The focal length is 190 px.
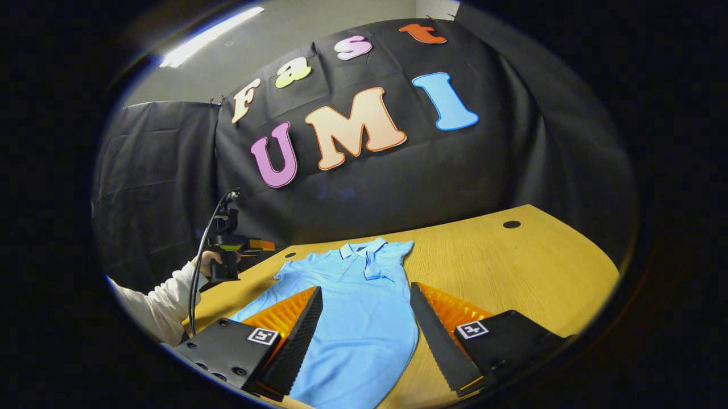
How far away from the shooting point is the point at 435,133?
553 mm

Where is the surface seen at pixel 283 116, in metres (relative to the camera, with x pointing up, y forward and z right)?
(0.499, 0.688, -0.380)

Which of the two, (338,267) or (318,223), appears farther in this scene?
(318,223)

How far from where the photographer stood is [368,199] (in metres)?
0.694

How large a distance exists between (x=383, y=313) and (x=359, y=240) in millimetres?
461

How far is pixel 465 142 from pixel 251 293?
0.902 meters

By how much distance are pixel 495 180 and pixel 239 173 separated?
1.219 m

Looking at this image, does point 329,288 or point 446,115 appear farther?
point 446,115

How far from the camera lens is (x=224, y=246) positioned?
0.967ft

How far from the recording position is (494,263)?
0.976 feet

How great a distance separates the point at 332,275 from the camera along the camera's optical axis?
463mm

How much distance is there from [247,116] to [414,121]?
0.888 m

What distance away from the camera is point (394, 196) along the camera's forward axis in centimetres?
66.0

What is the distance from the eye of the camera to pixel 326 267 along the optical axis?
1.735 feet

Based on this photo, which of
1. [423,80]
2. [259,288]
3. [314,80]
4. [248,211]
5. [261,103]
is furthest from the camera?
[248,211]

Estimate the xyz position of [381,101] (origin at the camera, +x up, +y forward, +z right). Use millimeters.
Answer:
(470, 585, 65)

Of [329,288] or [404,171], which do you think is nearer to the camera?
[329,288]

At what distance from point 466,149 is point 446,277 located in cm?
48.3

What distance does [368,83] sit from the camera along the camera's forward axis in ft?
1.893

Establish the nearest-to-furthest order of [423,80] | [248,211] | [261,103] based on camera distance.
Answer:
[423,80] → [261,103] → [248,211]

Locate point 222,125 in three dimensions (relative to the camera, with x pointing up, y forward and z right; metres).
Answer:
(0.620, 0.783, -0.923)

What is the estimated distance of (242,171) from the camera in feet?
2.694

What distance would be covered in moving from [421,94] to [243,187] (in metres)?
1.005
